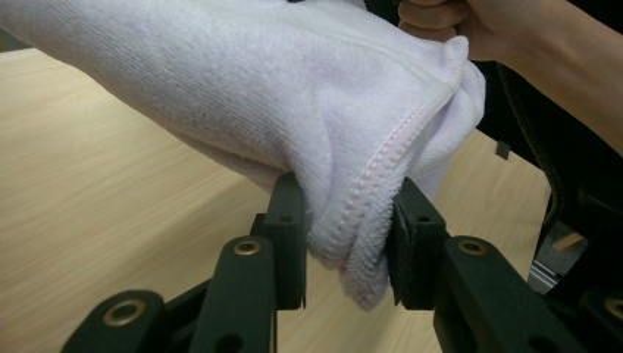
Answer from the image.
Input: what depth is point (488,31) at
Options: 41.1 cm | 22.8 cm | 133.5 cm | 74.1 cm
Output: 22.8 cm
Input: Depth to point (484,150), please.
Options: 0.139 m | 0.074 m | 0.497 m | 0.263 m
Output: 0.497 m
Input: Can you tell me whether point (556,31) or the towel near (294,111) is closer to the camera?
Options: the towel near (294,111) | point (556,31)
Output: the towel near (294,111)
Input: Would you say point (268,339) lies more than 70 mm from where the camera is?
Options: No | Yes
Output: No
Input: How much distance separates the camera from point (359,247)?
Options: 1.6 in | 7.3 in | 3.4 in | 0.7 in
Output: 3.4 in
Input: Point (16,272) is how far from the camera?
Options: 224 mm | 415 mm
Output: 224 mm
